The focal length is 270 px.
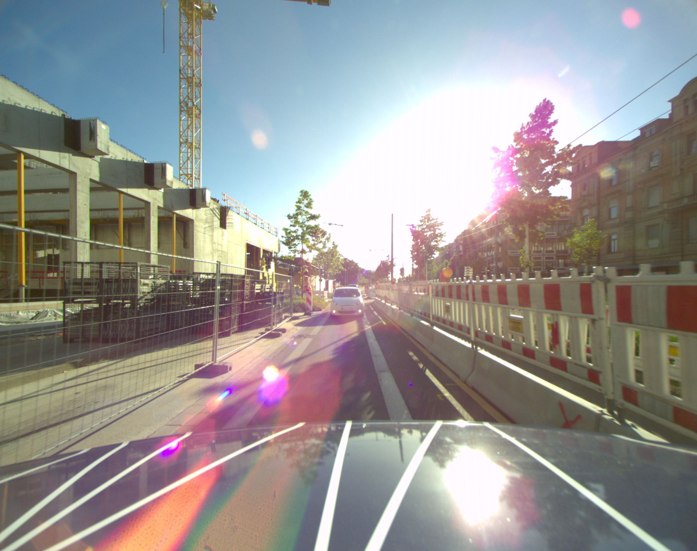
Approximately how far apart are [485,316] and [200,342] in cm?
750

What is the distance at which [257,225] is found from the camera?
27766mm

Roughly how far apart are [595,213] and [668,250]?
942 centimetres

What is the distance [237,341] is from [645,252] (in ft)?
129

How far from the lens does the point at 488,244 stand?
75006 mm

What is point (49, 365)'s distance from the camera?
5.05m

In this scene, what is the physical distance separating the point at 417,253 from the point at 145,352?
591 inches

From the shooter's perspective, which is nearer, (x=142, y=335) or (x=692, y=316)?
(x=142, y=335)

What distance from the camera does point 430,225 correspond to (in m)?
16.5

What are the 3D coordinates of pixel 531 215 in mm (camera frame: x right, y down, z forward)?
(4843, -1571, 7118)

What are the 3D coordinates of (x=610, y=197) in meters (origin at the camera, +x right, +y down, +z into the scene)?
(30.62, -8.98, 31.46)

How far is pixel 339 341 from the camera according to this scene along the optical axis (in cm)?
793

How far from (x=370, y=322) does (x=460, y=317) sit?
738 centimetres

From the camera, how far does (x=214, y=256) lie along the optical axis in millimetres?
19703

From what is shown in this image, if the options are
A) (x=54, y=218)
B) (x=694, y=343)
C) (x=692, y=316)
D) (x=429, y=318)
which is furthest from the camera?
(x=54, y=218)

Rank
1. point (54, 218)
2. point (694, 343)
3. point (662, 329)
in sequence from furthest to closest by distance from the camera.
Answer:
point (54, 218) > point (662, 329) > point (694, 343)

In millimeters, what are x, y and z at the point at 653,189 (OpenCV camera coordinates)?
(30762, -8620, 27262)

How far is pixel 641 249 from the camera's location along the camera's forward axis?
91.4 ft

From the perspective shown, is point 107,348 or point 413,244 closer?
point 107,348

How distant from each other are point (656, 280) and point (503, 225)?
3230 cm

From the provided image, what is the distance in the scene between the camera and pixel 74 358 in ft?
18.1

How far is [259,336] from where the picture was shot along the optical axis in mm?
8905

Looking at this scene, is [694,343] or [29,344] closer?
[694,343]
